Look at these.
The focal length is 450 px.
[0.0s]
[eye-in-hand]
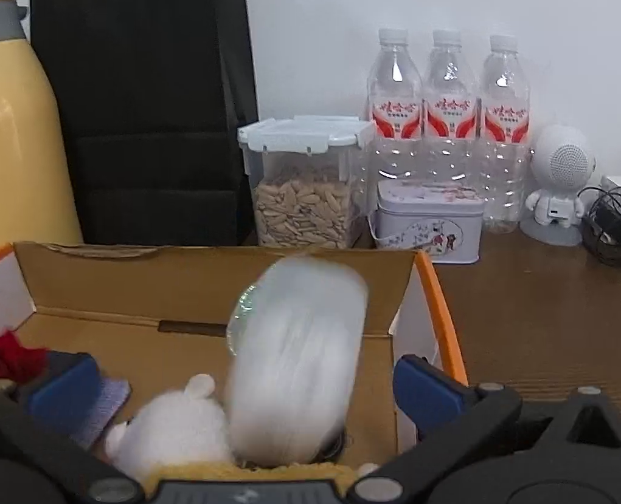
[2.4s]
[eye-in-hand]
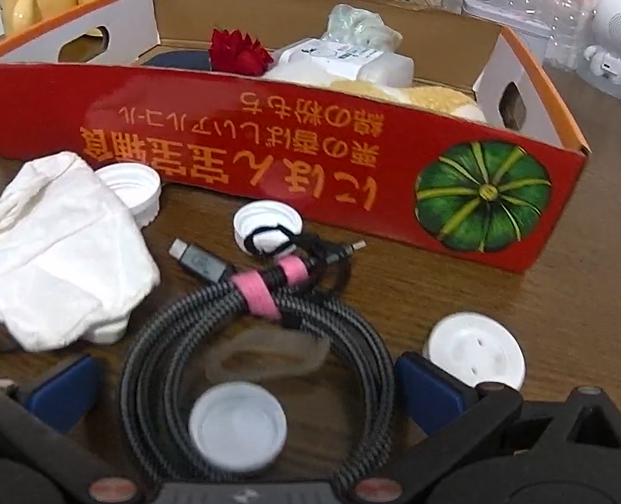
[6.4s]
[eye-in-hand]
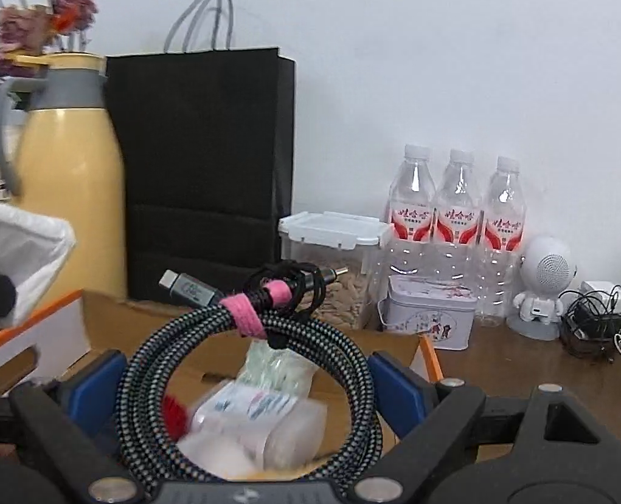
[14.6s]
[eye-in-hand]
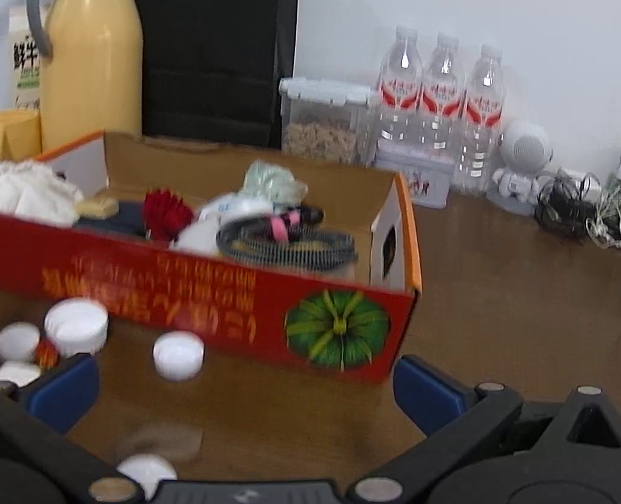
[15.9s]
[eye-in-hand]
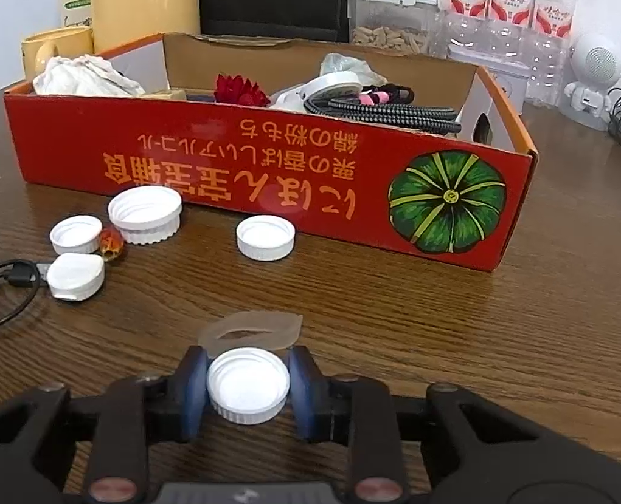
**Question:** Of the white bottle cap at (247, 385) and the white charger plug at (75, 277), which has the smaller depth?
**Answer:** white bottle cap

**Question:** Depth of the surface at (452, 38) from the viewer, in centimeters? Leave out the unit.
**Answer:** 54.7

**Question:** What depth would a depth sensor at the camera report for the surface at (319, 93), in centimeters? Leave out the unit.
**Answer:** 26.6

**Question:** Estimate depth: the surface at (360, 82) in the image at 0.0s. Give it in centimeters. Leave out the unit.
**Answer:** 51.0

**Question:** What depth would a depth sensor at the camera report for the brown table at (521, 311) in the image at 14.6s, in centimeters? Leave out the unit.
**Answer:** 37.9

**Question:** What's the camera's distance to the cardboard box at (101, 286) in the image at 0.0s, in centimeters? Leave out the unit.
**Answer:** 33.1

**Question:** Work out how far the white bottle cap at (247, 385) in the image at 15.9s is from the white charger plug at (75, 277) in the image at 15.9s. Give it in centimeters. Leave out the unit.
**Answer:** 11.2

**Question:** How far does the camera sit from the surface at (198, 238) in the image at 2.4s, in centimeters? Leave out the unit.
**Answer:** 20.5

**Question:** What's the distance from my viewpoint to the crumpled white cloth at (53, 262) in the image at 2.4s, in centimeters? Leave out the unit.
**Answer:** 15.4

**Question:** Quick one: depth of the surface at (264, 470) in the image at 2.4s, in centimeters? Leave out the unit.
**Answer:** 13.1

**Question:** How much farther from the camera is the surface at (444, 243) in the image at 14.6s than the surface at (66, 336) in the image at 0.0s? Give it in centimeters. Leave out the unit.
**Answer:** 16.2

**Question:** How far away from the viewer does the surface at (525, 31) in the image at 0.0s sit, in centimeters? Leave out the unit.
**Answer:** 45.3

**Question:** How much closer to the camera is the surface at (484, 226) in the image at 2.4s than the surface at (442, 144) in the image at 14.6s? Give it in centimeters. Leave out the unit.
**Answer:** 43.2

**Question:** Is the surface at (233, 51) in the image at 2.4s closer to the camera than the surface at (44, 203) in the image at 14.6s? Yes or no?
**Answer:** Yes

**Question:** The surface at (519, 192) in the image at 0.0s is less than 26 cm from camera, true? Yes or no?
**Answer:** No

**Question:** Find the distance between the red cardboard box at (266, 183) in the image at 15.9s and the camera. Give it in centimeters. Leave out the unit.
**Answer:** 23.9

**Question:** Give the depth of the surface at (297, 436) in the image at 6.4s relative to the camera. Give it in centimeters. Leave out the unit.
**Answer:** 27.7

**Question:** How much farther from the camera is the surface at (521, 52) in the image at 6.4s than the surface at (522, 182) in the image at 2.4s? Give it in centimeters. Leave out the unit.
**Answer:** 37.0

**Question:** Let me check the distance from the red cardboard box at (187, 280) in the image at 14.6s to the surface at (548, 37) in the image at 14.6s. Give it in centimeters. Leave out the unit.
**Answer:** 64.8

